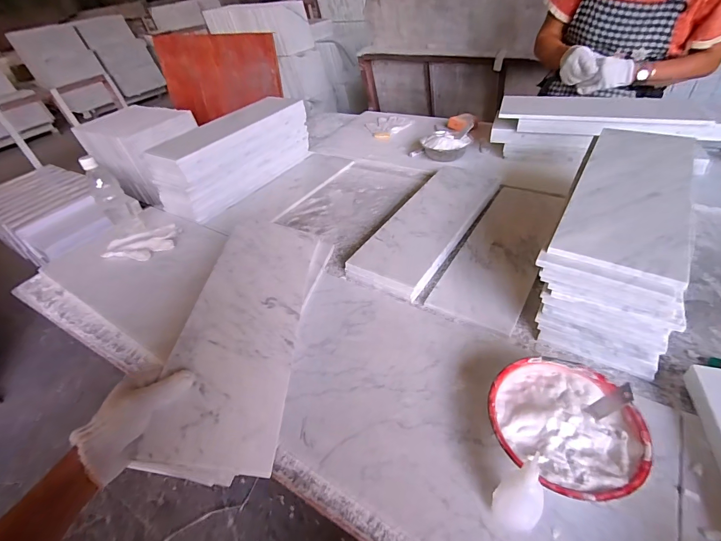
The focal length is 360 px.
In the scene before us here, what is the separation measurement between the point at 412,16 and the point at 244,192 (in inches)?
68.85

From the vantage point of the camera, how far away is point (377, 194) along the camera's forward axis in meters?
0.970

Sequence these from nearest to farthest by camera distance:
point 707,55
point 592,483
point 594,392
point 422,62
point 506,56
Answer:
point 592,483 < point 594,392 < point 707,55 < point 506,56 < point 422,62

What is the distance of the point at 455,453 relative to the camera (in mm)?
454

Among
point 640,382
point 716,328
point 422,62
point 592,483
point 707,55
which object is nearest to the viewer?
point 592,483

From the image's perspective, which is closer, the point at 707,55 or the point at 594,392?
the point at 594,392

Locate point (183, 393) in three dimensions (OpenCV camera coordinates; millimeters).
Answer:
(-205, 142, 414)

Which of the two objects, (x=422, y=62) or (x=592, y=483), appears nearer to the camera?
(x=592, y=483)

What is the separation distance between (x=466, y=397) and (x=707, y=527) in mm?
264

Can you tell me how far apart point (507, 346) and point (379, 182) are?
628 millimetres

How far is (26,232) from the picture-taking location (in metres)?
1.776

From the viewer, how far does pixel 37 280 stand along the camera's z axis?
0.852 meters

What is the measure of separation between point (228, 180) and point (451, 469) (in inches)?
34.56

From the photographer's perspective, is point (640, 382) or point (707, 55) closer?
point (640, 382)

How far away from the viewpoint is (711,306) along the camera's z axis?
0.598 metres

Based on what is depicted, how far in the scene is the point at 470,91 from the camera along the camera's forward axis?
206.3 centimetres

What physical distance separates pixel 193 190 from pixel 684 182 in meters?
0.995

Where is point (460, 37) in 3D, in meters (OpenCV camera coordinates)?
(0.537, -1.255, 1.929)

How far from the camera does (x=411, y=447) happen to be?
47.0 cm

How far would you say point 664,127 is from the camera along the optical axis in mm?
838

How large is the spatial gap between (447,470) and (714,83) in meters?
2.303

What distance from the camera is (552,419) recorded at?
423 millimetres

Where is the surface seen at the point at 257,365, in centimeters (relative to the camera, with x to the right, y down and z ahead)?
(-13.8, 12.7, 47.6)
